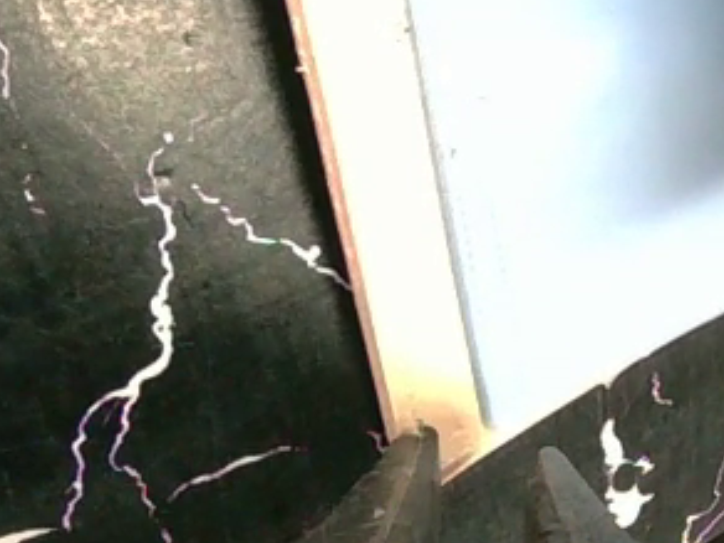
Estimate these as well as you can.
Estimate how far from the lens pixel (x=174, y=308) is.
12.8cm
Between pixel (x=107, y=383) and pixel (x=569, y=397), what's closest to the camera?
Pixel (x=107, y=383)
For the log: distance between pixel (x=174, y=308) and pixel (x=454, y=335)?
3.9cm
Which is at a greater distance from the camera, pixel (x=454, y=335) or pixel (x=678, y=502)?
Pixel (x=678, y=502)
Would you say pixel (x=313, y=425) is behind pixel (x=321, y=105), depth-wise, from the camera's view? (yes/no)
Yes
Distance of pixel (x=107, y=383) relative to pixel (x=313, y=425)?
3.0cm
